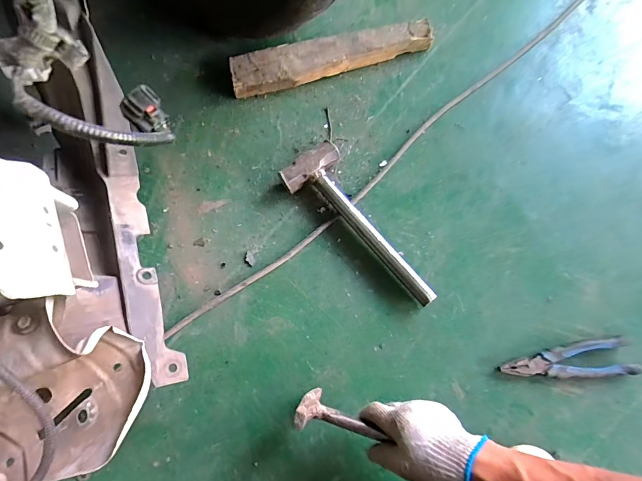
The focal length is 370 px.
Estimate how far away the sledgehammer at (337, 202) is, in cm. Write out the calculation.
Edge pixels: (316, 146), (424, 306)
Real size across the line of sight ≈ 31.9 cm
Apparent size = √((424 - 316)² + (306 - 146)²) = 193 px
Depth = focal length × real size / apparent size = 370 × 31.9 / 193 = 61.2 cm
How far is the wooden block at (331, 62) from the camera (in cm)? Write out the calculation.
Edge pixels: (232, 79), (432, 32)
Real size across the line of sight ≈ 38.8 cm
Apparent size = √((432 - 232)² + (79 - 32)²) = 205 px
Depth = focal length × real size / apparent size = 370 × 38.8 / 205 = 70.0 cm
